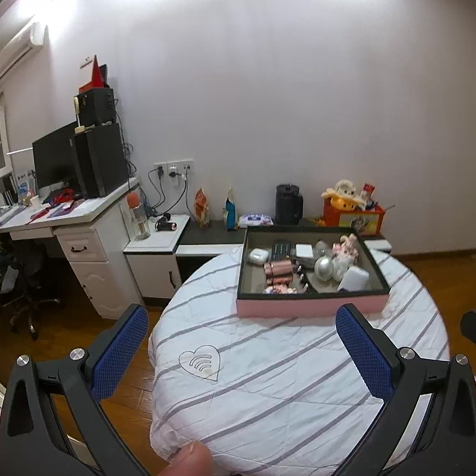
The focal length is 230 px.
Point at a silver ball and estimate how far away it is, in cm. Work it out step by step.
Position in the image: (324, 268)
Endpoints: (323, 256), (323, 281)
Apparent size = 281 − 256 = 25 px
Physical size ≈ 5.1 cm
Distance from the camera = focal length × physical size ÷ apparent size = 230 × 5.1 ÷ 25 = 46.9 cm
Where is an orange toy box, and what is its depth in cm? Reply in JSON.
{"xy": [351, 218], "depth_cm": 111.3}
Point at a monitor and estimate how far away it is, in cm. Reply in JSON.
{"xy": [56, 160], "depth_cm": 105.8}
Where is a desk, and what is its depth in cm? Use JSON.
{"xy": [73, 215], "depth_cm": 83.7}
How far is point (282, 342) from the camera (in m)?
0.337
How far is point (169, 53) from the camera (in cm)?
89.2
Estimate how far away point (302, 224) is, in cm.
130.1
